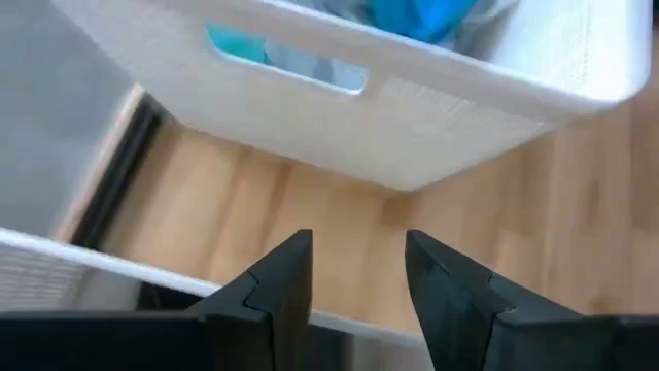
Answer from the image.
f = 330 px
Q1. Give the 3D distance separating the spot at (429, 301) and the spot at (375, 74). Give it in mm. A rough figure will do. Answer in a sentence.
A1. The straight-line distance between the spot at (429, 301) and the spot at (375, 74) is 95 mm.

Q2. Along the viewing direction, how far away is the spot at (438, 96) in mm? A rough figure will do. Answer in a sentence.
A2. The camera sees the spot at (438, 96) at a depth of 143 mm.

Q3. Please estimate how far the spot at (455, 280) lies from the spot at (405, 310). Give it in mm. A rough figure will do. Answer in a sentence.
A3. A straight line from the spot at (455, 280) to the spot at (405, 310) would be 221 mm long.

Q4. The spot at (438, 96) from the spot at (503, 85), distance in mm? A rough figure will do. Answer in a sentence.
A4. The direct distance between the spot at (438, 96) and the spot at (503, 85) works out to 27 mm.

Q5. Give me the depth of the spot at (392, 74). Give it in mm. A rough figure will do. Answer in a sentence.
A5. In this image, the depth of the spot at (392, 74) is roughly 137 mm.

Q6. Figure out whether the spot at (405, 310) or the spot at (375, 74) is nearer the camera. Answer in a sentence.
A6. In the depth comparison of the spot at (375, 74) and the spot at (405, 310), the closer one is the spot at (375, 74).

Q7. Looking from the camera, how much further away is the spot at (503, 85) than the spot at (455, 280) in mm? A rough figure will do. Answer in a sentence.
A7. The distance from the camera to the spot at (503, 85) minus the distance to the spot at (455, 280) comes out to 52 mm.

